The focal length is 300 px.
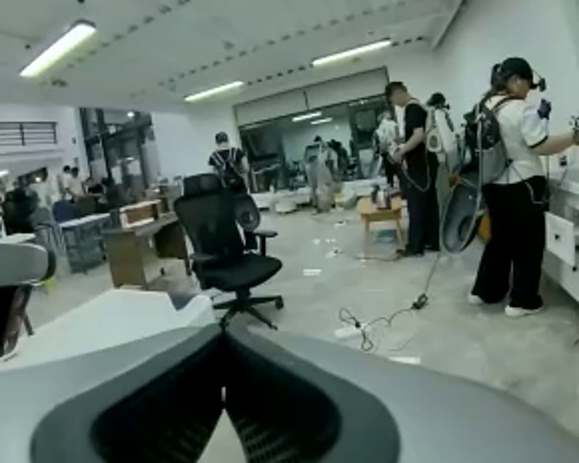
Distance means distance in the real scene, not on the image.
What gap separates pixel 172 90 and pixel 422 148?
380.7cm

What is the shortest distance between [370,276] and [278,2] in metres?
3.012

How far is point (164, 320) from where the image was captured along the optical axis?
4.259ft

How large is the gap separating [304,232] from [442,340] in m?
2.906

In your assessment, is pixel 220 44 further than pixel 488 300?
Yes

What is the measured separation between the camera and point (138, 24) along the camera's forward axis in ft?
8.155

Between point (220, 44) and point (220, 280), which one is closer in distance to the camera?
point (220, 280)

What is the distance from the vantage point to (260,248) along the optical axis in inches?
93.05

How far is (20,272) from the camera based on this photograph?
149 millimetres

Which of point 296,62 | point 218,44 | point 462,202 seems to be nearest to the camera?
point 462,202

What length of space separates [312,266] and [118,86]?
3924mm

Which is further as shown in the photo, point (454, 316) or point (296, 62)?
point (296, 62)

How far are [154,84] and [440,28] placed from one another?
15.084 ft

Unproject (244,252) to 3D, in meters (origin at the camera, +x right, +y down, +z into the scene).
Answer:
(-0.355, 0.173, 2.429)

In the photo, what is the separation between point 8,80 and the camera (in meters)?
2.617

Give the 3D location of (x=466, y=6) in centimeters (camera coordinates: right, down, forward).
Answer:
(235.3, -264.3, 299.6)

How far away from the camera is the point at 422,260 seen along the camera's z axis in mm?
2868

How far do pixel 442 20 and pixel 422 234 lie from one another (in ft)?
10.661

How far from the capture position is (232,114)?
15.063 ft

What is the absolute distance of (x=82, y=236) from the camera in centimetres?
387.3

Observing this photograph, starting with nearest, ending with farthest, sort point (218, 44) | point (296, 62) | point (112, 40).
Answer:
point (112, 40), point (218, 44), point (296, 62)

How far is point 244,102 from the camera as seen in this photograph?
15.278ft

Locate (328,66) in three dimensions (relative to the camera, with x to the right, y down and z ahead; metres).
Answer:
(0.709, -2.610, 4.463)
